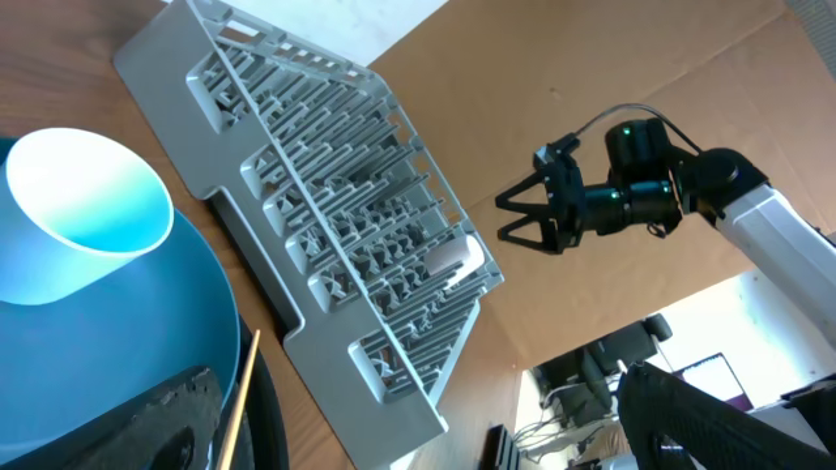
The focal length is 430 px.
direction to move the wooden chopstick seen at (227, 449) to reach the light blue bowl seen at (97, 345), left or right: left
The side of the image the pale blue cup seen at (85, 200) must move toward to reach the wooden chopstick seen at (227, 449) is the right.
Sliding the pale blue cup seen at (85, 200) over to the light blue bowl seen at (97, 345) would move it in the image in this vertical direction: down.
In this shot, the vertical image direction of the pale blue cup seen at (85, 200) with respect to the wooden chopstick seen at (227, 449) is up.
